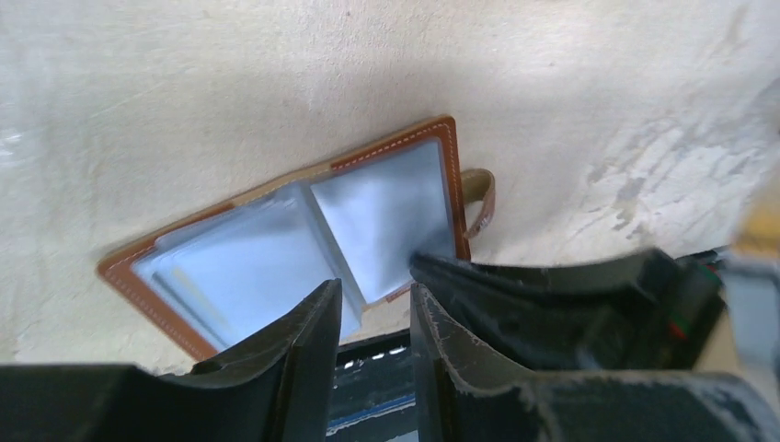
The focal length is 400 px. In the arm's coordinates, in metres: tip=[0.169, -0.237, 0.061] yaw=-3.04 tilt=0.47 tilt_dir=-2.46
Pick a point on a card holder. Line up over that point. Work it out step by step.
Card holder: at (339, 220)
Going straight down, the gripper lands at: (338, 225)
Error right in the image ≈ 0.000 m
Error up in the image ≈ 0.002 m
Image right, in the arm's axes = (cos(yaw), sin(yaw)) = (cos(-3.04), sin(-3.04)) = (-0.995, -0.101)
Image up, in the arm's axes = (-sin(yaw), cos(yaw)) = (0.101, -0.995)
Move = error right × image right + error up × image up = 0.000 × (-0.995, -0.101) + 0.002 × (0.101, -0.995) = (0.000, -0.002) m
New position = tip + move = (0.169, -0.237) + (0.000, -0.002) = (0.169, -0.239) m
Length of the move = √(0.000² + (-0.002)²) = 0.002 m
Lined up already (within 0.02 m)? 0.002 < 0.02, so yes
